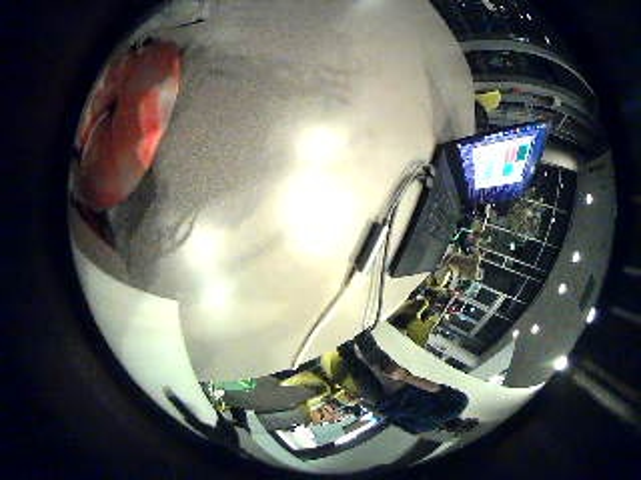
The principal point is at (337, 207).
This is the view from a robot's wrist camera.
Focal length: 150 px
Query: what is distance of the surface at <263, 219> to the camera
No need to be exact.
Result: approx. 10 centimetres
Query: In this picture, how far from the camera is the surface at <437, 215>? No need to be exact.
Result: approx. 27 centimetres
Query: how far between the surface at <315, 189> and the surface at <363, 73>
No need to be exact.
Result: approx. 13 centimetres
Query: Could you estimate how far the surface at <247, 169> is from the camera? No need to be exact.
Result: approx. 9 centimetres
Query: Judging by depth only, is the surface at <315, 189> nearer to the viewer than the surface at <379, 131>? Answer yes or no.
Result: yes
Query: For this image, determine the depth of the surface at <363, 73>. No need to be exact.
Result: approx. 12 centimetres
